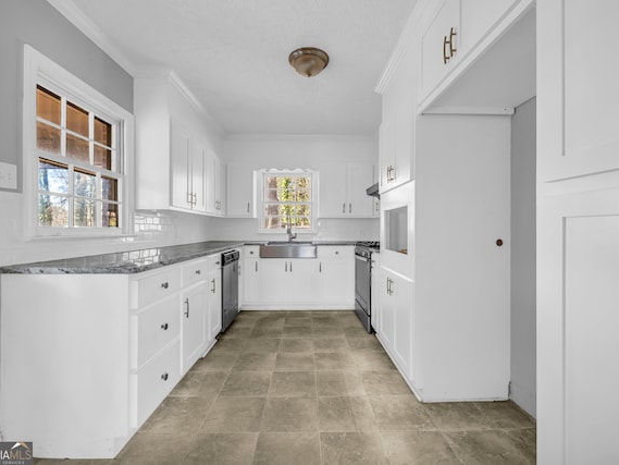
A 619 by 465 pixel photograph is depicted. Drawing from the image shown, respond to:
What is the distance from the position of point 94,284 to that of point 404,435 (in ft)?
5.95

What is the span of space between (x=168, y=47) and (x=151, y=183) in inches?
43.1

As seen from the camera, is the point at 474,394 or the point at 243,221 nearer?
the point at 474,394

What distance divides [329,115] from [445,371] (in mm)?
3034

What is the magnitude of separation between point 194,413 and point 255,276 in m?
2.36

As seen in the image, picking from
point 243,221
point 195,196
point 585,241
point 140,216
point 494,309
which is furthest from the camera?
point 243,221

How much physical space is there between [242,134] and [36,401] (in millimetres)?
3844

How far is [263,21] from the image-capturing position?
206 centimetres

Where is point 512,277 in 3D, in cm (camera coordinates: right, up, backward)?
(130, -28, -197)

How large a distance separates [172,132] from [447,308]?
8.82 ft

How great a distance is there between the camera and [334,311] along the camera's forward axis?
164 inches

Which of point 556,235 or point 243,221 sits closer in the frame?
point 556,235

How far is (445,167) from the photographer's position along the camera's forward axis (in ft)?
6.51

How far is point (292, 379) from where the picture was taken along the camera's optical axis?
2315mm

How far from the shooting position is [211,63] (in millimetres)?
2611

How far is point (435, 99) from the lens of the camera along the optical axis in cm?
177

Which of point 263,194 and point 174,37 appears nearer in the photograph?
point 174,37

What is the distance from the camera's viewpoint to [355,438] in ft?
5.47

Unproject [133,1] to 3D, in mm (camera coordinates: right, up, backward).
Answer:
(-1089, 1425, -1912)

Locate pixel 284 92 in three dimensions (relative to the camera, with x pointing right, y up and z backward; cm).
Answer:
(-26, 143, -314)

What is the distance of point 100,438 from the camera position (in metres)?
1.55

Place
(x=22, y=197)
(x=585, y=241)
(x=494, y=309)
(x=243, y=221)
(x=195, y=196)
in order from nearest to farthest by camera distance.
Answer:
1. (x=585, y=241)
2. (x=22, y=197)
3. (x=494, y=309)
4. (x=195, y=196)
5. (x=243, y=221)

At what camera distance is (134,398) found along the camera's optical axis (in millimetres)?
1621
